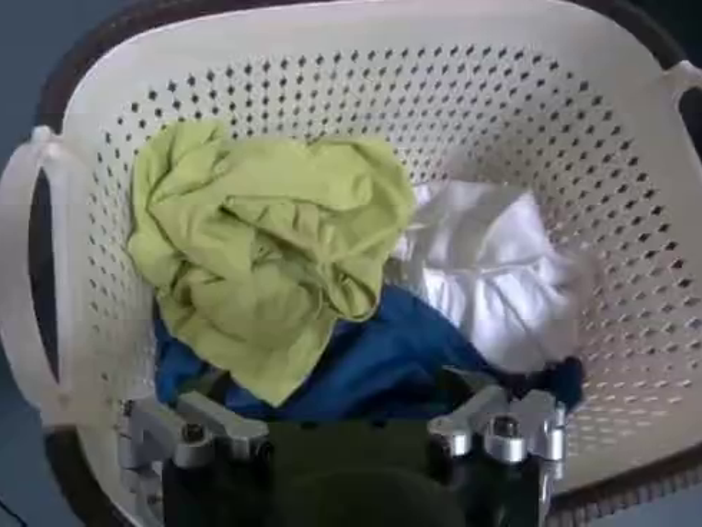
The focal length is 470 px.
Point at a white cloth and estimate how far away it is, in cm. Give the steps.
Position in the image: (494, 271)
Opposite edges: (424, 205), (576, 335)
Apparent size = √((576 − 424)² + (335 − 205)²) = 200 px
True size ≈ 15.7 cm
Distance from the camera = focal length × true size / apparent size = 470 × 15.7 / 200 = 36.9 cm
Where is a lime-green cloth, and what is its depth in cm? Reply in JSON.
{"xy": [267, 237], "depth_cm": 32.2}
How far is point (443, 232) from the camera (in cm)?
38.2
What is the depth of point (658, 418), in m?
0.257
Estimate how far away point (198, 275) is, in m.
0.314
